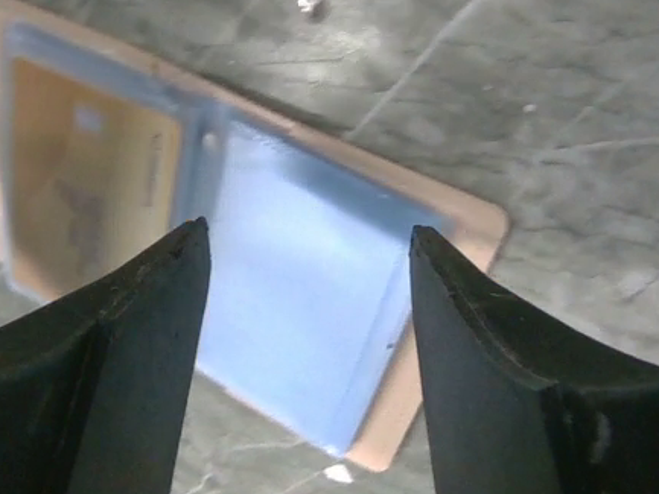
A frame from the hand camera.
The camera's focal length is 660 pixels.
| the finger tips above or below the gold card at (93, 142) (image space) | below |
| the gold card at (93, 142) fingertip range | 8.4 centimetres |
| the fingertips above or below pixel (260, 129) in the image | below |
